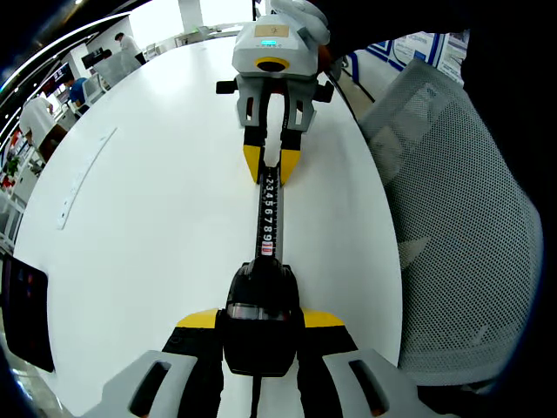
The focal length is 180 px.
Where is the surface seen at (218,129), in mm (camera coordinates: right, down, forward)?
(-87, -155, 279)

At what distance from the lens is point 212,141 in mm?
265

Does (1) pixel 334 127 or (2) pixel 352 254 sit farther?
(1) pixel 334 127

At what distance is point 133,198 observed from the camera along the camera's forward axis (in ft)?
0.734

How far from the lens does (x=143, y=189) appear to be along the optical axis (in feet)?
0.754

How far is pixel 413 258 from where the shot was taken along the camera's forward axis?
191 millimetres

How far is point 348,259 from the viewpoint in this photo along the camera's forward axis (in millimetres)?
185

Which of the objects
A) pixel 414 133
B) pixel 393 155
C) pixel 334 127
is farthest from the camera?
pixel 334 127

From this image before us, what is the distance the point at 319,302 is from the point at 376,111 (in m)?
0.336

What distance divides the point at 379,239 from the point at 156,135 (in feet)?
1.363

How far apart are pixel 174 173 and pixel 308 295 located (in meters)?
0.238

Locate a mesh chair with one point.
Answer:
(452,219)

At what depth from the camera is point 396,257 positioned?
0.184 meters

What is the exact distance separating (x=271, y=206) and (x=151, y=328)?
0.200m

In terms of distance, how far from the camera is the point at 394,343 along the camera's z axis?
0.140 meters

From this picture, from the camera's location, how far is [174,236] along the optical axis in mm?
198

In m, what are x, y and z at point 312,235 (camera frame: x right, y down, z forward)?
(0.047, 0.016, 0.198)

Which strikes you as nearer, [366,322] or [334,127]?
[366,322]
